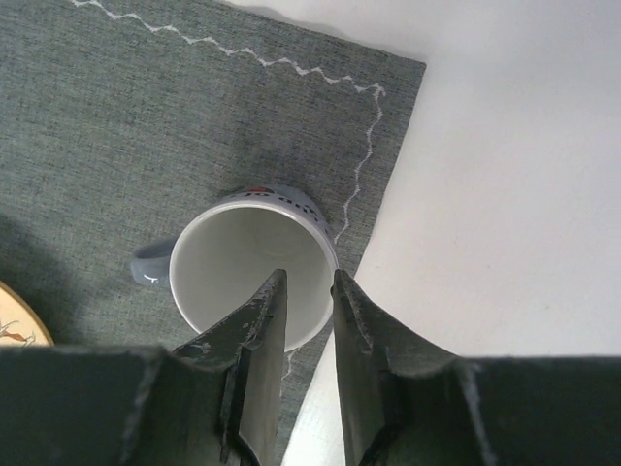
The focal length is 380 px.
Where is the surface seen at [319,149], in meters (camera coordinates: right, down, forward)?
(0.004, -0.048, 0.221)

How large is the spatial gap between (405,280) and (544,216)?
9.1 centimetres

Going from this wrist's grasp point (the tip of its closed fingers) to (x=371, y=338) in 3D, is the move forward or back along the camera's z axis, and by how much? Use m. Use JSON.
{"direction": "back", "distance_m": 0.068}

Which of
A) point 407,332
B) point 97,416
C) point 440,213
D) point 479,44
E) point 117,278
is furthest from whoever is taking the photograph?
point 117,278

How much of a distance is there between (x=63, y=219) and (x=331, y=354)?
19.9 centimetres

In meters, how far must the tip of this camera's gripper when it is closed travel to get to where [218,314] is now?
0.047

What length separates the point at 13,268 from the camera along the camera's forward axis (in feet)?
0.843

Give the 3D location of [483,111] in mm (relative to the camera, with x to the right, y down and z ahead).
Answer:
(94, -68, 209)

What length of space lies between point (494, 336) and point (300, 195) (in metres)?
0.163

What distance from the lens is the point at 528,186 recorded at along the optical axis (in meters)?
0.220

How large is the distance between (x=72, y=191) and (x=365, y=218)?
0.185m

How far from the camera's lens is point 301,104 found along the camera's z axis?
213mm

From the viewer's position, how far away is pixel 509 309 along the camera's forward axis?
0.803ft

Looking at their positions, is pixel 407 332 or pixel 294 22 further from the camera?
pixel 294 22

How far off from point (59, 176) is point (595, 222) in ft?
1.080

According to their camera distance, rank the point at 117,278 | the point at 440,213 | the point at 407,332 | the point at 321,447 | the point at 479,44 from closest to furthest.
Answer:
1. the point at 407,332
2. the point at 479,44
3. the point at 440,213
4. the point at 117,278
5. the point at 321,447

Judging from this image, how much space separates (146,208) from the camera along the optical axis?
0.238 meters

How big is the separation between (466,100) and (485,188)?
0.052 meters

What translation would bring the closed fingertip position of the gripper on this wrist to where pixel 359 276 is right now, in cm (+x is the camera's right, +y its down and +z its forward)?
(3.1, 1.1, 9.4)

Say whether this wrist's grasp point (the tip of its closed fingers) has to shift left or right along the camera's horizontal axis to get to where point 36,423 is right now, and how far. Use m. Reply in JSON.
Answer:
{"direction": "left", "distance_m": 0.021}

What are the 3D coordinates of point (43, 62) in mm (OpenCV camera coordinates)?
(-155, -98, 215)

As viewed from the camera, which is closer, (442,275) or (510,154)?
(510,154)

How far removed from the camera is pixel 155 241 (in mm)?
244

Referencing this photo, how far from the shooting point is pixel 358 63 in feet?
0.674

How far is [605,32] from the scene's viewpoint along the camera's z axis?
0.195m

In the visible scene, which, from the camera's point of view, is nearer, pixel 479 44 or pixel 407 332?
pixel 407 332

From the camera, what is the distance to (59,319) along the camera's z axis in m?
0.267
